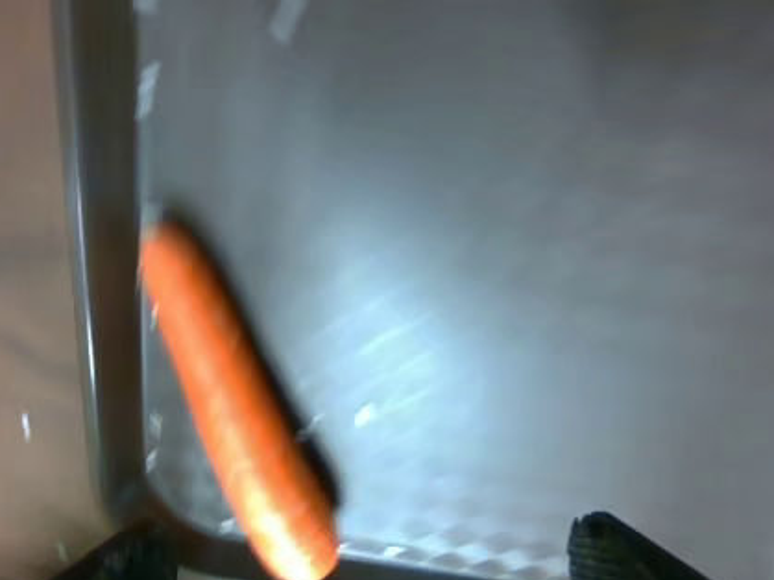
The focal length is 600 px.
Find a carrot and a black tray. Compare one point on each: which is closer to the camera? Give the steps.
Carrot: at (268, 481), depth ≈ 21.1 cm
Black tray: at (564, 213), depth ≈ 17.1 cm
Compare the depths: 17.1 < 21.1
Closer: black tray
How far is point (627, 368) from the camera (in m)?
0.196
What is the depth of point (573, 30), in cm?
14.8
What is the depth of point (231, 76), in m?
0.158
